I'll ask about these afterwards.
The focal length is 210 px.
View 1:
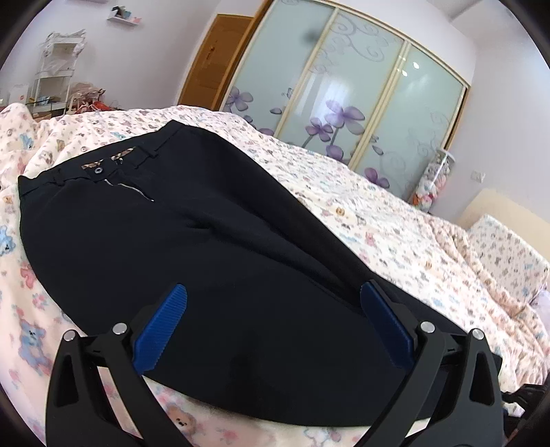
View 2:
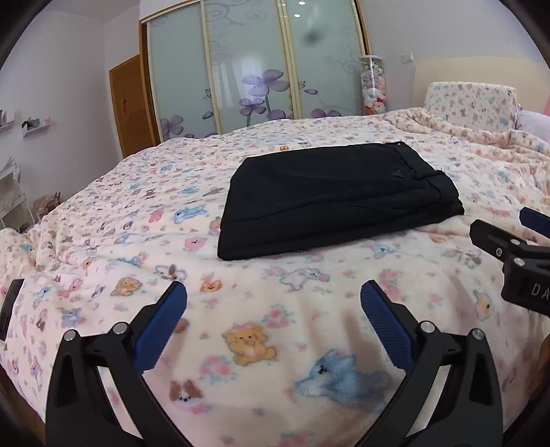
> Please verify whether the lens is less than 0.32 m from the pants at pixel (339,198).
yes
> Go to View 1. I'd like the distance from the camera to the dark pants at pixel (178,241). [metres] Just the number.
0.20
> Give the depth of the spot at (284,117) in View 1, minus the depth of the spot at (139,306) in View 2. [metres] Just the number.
1.85
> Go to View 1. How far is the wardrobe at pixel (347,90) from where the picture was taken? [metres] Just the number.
1.72
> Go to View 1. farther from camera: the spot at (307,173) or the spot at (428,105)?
spot at (428,105)
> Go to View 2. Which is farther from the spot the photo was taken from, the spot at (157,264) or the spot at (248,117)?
spot at (248,117)
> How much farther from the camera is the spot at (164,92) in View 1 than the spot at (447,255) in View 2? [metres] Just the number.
2.14
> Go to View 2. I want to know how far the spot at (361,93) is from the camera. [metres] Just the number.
1.86
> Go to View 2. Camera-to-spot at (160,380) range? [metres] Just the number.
0.08
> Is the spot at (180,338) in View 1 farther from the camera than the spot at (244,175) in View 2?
no
